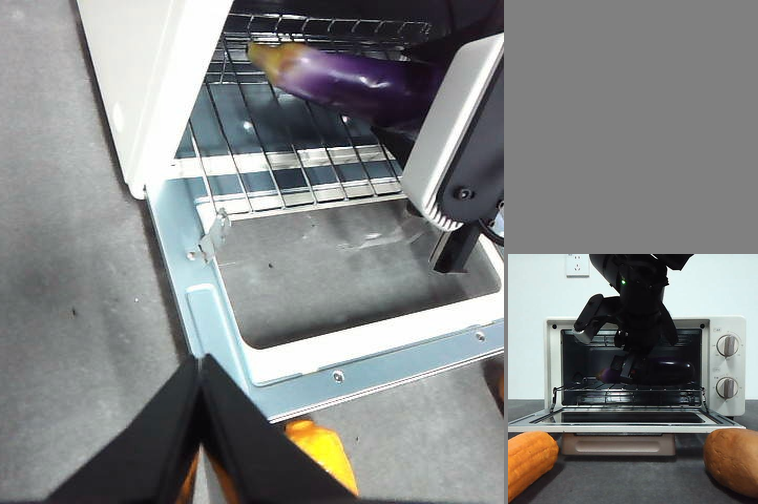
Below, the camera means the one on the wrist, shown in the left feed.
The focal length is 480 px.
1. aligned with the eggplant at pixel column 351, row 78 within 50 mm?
No
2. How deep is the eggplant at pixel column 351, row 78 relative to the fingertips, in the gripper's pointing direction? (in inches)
Something like 7.0 in.
